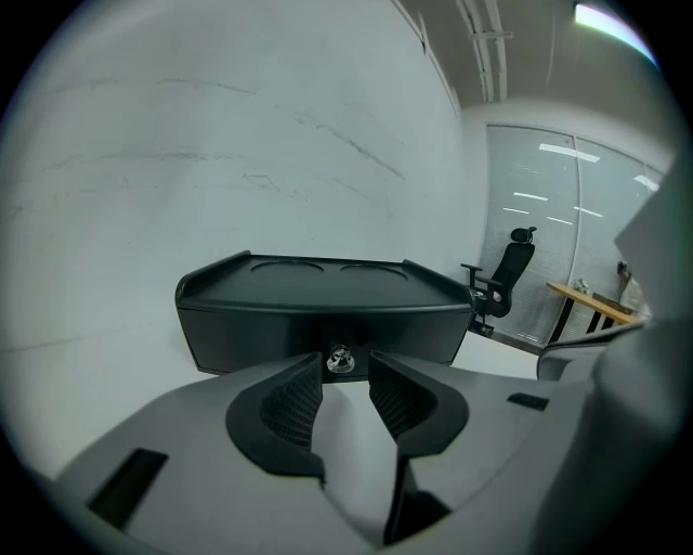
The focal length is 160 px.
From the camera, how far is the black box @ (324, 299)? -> Its depth is about 0.111 m.
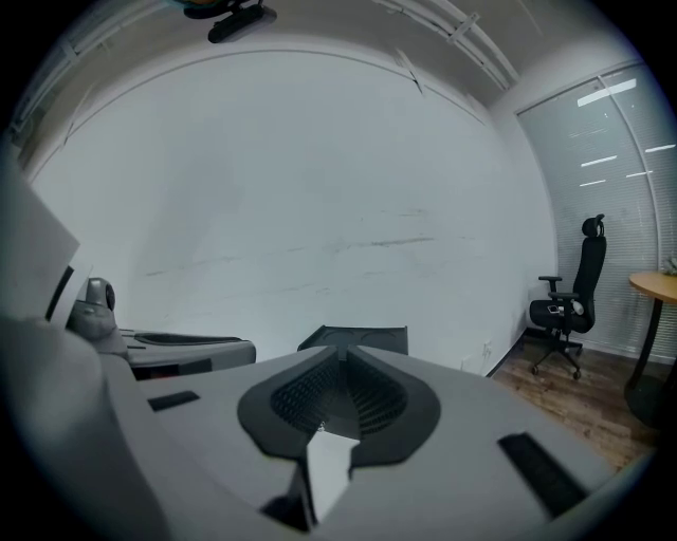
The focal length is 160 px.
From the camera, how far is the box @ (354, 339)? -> Its depth is about 0.359 m.
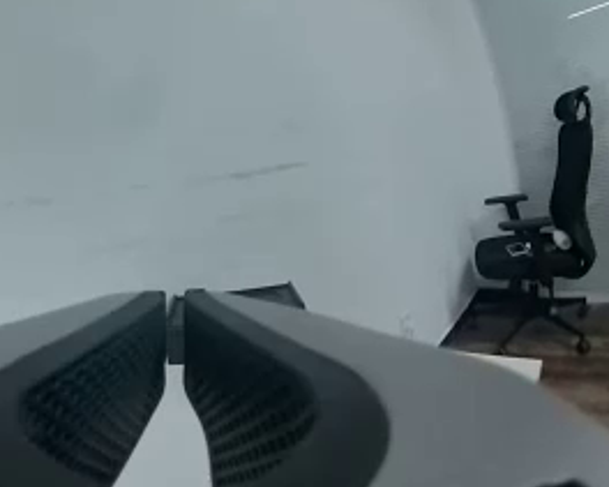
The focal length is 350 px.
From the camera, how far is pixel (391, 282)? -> Its depth is about 1.452 m.
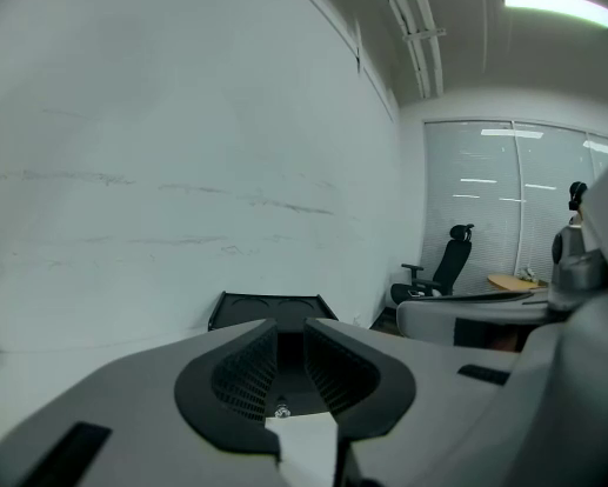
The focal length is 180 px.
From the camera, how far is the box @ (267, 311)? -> Its depth is about 0.347 m.
